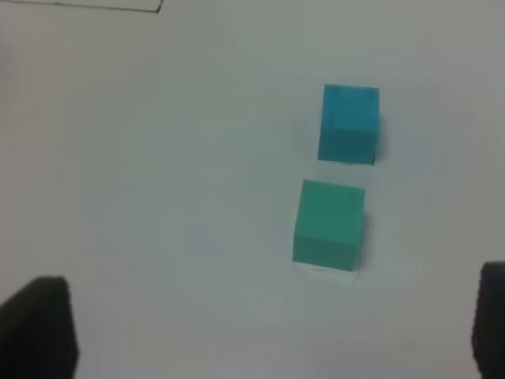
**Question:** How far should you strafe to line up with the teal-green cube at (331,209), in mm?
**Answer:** 55 right

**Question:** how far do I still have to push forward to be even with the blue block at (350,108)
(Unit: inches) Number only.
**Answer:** 11.4

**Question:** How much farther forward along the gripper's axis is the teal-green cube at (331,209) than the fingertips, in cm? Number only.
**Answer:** 22.1

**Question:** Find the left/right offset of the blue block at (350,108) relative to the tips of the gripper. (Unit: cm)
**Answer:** 7.8 right

